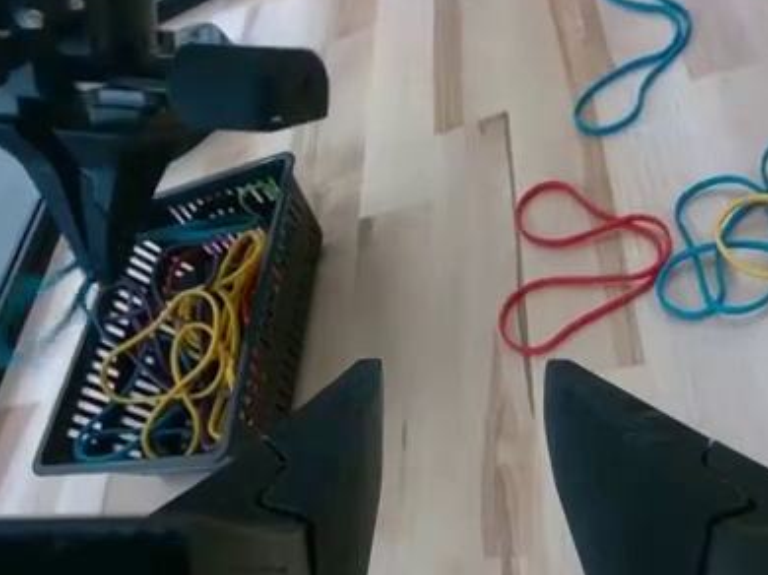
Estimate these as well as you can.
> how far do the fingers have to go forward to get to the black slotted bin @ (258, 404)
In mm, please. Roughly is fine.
About 134mm.
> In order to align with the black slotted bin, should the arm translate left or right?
Going by the photo, left.
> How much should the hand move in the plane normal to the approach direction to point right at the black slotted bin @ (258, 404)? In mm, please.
Move 72mm left and 85mm down.
